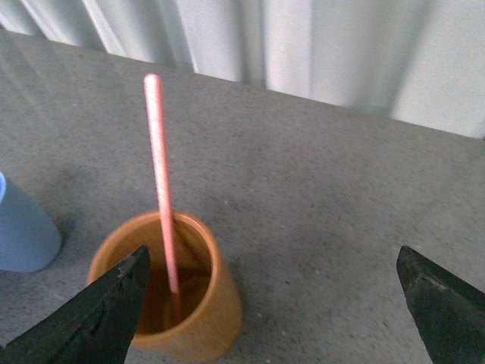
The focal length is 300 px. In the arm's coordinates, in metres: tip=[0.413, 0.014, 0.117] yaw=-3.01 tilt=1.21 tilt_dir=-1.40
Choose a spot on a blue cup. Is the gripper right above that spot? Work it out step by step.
Blue cup: pixel (29, 234)
Spot straight below the gripper: (273, 361)
Error right in the picture: about -0.228 m
Error up in the picture: about 0.098 m
Picture right, in the arm's axes = (cos(yaw), sin(yaw)) = (cos(-3.01), sin(-3.01)) = (-0.991, -0.131)
Picture up, in the arm's axes = (-sin(yaw), cos(yaw)) = (0.131, -0.991)
Move = error right * picture right + error up * picture up = -0.228 * (-0.991, -0.131) + 0.098 * (0.131, -0.991) = (0.239, -0.067) m
Goal = tip + move = (0.413, 0.014) + (0.239, -0.067) = (0.652, -0.053) m
Length of the move = sqrt(0.239^2 + (-0.067)^2) = 0.248 m
Lined up (within 0.02 m)? 0.248 >= 0.02, so no
